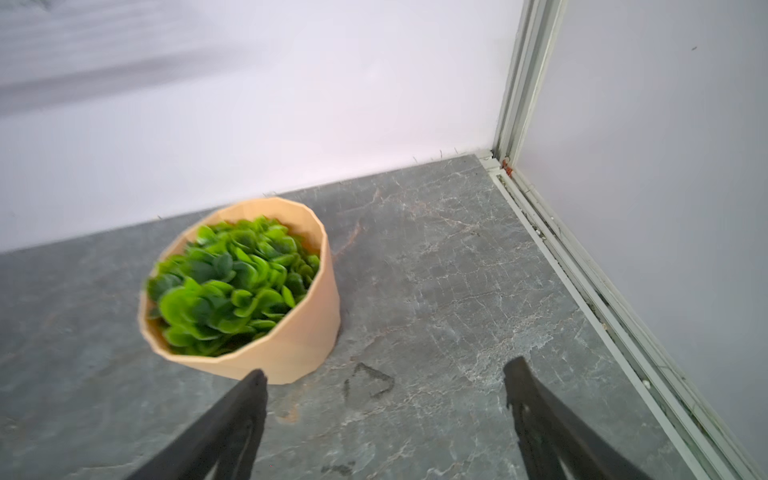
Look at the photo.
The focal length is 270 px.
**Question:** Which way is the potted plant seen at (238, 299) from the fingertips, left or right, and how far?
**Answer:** Left by 102 millimetres.

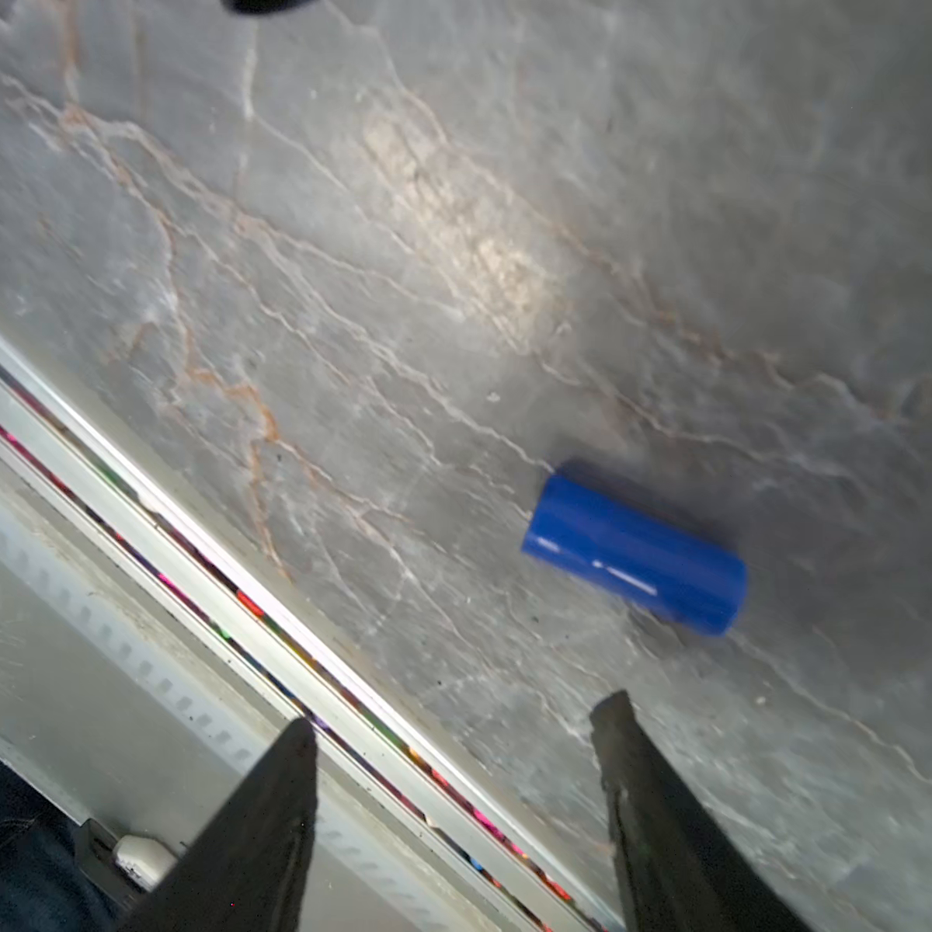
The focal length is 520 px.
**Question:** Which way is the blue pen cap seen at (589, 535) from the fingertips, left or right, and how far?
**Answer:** Right by 23 millimetres.

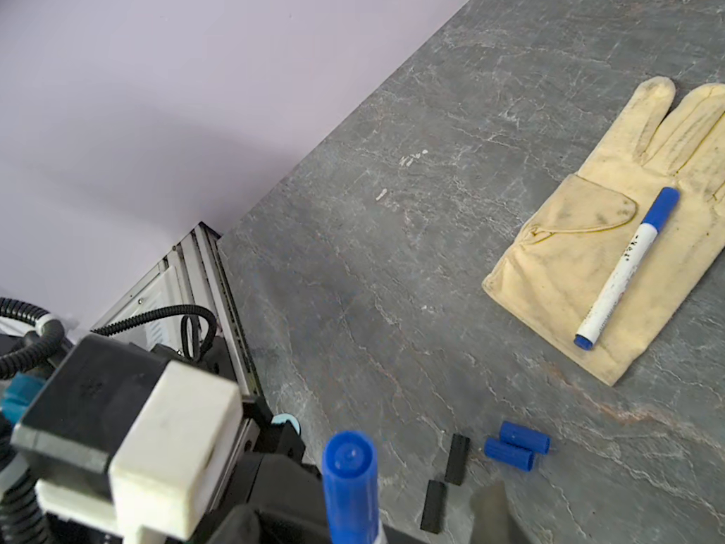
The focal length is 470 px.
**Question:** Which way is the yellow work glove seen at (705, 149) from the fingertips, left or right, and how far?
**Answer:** Right by 273 millimetres.

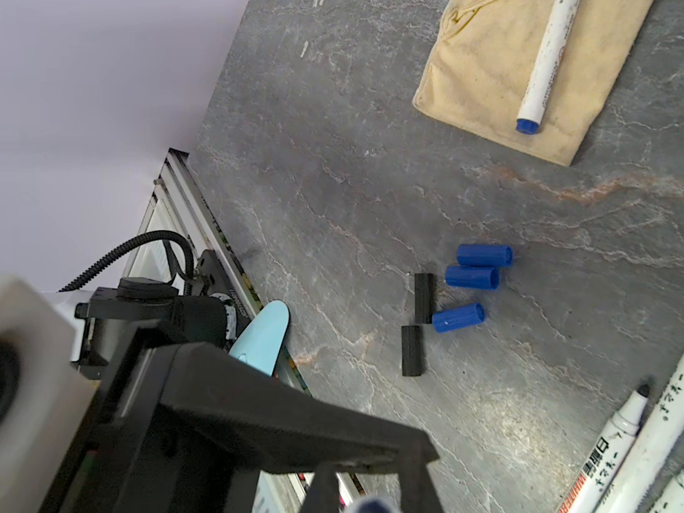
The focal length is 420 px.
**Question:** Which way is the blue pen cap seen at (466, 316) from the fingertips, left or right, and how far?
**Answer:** Right by 68 millimetres.

